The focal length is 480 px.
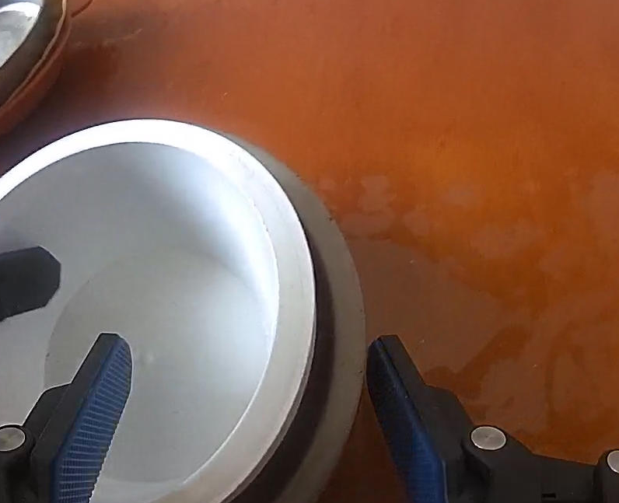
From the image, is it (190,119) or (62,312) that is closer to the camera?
(62,312)

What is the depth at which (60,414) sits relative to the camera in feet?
0.259

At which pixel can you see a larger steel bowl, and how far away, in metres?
(340, 309), 0.108 metres

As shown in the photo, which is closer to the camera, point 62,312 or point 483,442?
point 483,442

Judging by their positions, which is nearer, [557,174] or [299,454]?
[299,454]

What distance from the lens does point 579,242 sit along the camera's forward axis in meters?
0.164

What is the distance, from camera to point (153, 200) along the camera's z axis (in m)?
0.137

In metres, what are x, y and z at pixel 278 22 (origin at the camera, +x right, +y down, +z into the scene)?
(-0.014, -0.123, 0.238)

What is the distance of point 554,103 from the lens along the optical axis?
197 millimetres

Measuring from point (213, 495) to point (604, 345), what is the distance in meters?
0.138

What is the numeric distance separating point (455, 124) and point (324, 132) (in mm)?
57

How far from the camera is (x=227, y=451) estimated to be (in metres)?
0.083

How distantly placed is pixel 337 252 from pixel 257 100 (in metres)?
0.120

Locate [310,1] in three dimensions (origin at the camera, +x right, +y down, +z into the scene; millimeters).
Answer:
(3, -140, 245)

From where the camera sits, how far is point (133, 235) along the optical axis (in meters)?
0.146

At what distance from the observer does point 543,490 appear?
2.79 inches

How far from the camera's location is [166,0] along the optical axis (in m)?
0.261

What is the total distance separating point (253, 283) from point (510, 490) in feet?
0.307

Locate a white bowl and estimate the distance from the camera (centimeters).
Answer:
[168, 230], 14.6 centimeters
